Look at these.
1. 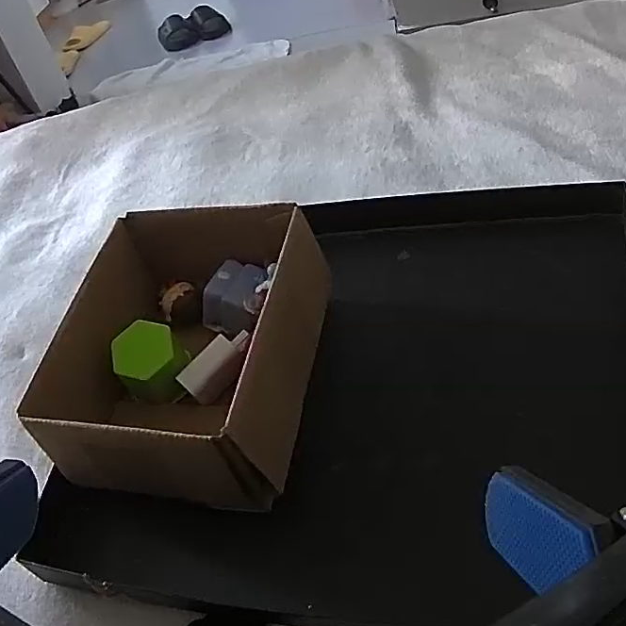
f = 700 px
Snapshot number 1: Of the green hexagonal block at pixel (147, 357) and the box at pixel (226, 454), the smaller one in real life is the green hexagonal block.
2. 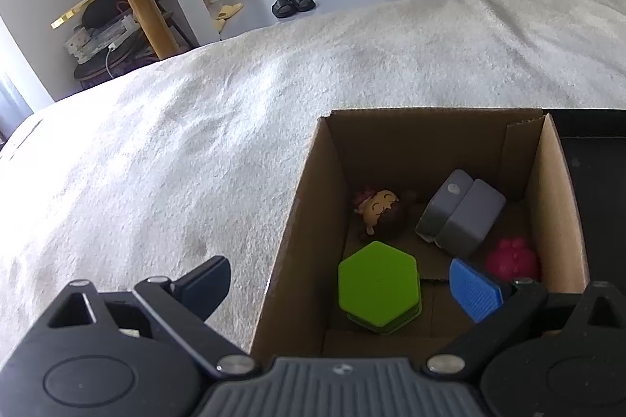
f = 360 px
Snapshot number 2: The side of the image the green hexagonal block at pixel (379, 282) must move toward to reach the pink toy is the right.
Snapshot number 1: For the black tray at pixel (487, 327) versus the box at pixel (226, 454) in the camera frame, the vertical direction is up.
